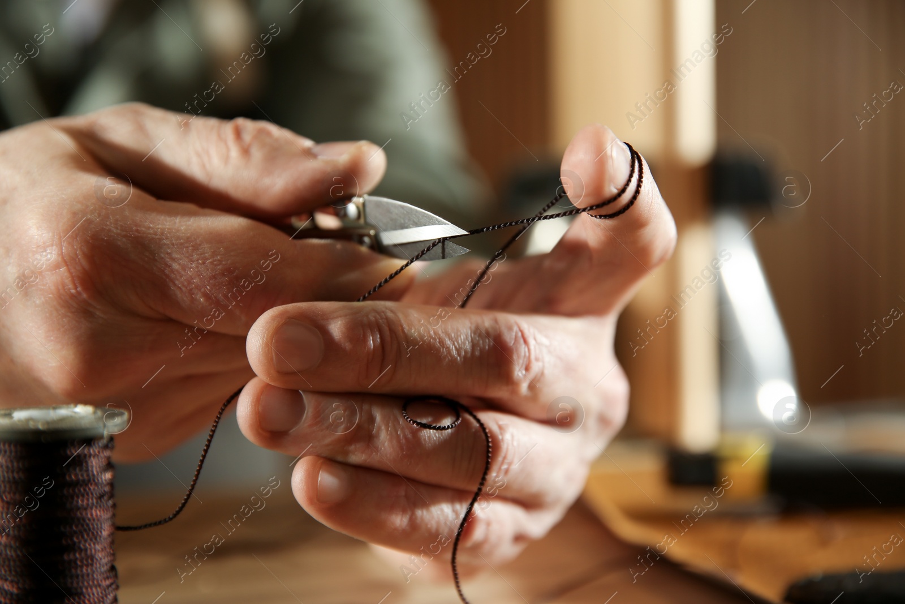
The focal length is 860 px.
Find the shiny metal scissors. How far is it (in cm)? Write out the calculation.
Position in the image: (383, 227)
Endpoints: (283, 226), (466, 232)
Size in pixels = sqrt((466 - 283)^2 + (232 - 226)^2) = 183 px
Real size: about 4.2 cm
Distance from the camera = focal length * real size / size in pixels = 860 * 4.2 / 183 = 19.7 cm
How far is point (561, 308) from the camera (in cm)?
23.9
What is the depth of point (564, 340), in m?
0.227
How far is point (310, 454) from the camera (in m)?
0.196
